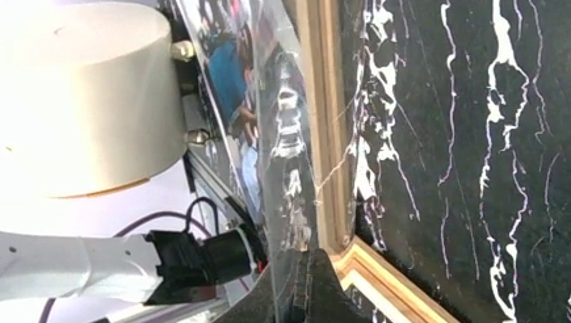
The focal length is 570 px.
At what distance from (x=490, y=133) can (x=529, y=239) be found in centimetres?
5.3

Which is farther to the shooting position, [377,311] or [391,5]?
[377,311]

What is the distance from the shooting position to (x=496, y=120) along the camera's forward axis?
0.256 meters

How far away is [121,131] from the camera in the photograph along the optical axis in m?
0.705

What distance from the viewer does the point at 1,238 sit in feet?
1.808

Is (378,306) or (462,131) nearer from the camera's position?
(462,131)

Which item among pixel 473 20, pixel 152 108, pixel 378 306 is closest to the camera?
pixel 473 20

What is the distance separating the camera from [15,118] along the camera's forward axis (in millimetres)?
670

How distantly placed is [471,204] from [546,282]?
5.6 cm

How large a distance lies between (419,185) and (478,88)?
0.086 m

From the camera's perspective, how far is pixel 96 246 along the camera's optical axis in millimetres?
612

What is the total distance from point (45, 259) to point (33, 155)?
174mm

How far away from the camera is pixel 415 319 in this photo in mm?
346

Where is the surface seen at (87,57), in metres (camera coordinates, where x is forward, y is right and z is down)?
(0.672, -0.224, -0.118)

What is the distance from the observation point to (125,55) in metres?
0.683

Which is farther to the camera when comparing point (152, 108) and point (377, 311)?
point (152, 108)

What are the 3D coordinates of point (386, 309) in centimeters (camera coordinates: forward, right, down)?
(37.7, 6.9, 10.0)

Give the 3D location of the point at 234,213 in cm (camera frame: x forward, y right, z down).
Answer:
(77.9, -6.8, 7.1)

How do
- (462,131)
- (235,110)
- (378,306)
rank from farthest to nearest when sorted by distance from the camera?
(235,110) → (378,306) → (462,131)

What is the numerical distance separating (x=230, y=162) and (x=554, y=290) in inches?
20.28

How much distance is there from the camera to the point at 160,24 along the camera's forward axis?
757 millimetres

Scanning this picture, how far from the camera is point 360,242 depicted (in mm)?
420

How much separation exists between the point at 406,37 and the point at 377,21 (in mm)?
27
